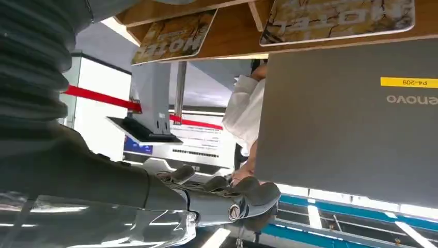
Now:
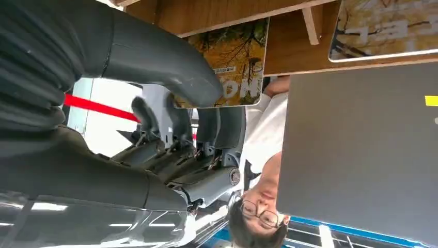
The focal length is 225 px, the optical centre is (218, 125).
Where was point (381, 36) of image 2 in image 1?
[292, 28]
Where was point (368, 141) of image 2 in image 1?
[331, 117]
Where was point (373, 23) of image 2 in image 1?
[290, 18]
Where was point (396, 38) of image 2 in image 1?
[300, 30]
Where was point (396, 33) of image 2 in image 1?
[301, 27]
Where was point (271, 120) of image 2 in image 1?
[258, 101]
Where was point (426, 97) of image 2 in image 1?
[382, 78]
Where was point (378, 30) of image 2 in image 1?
[292, 24]
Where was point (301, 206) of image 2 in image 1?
[272, 174]
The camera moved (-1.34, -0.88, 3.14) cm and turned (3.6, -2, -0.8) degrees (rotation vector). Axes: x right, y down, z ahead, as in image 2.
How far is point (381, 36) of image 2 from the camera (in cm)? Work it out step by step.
Same point in image 1: (292, 28)
Lens distortion: small
With the camera's turn undone = (292, 28) rotated by (-3.6, 2, 0.8) degrees = (300, 44)
Shift in x = 300 - 381 = -81 px
Pixels from centre = 300 - 218 = 82 px
Depth = (focal length × move right - pixels from centre × move ahead) / shift = (225 × (-1.34) - 82 × 3.14) / (-81) = (-301.5 - 257.48) / (-81) = -558.98 / (-81) = 6.9 cm
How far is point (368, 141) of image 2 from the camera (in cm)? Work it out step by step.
Same point in image 1: (331, 117)
Lens distortion: small
With the camera's turn undone = (331, 117) rotated by (-3.6, 2, 0.8) degrees = (341, 133)
Shift in x = 341 - 368 = -27 px
Pixels from centre = 341 - 218 = 123 px
Depth = (focal length × move right - pixels from centre × move ahead) / shift = (225 × (-1.34) - 123 × 3.14) / (-27) = (-301.5 - 386.22) / (-27) = -687.72 / (-27) = 25.5 cm
